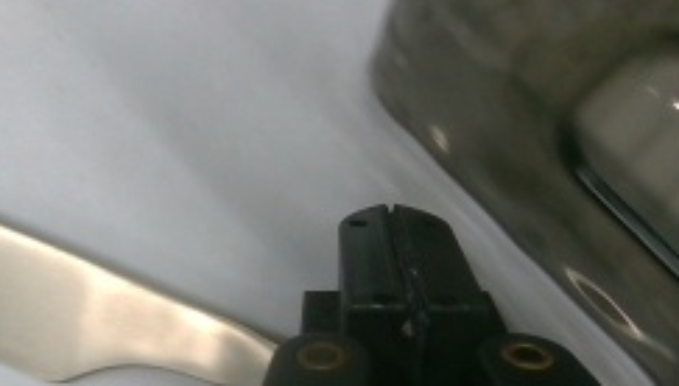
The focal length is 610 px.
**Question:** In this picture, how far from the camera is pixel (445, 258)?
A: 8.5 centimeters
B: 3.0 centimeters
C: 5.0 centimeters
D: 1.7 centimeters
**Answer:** A

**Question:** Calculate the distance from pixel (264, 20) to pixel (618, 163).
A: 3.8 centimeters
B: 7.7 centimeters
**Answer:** B

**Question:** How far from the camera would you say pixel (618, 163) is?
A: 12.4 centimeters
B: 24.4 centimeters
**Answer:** A

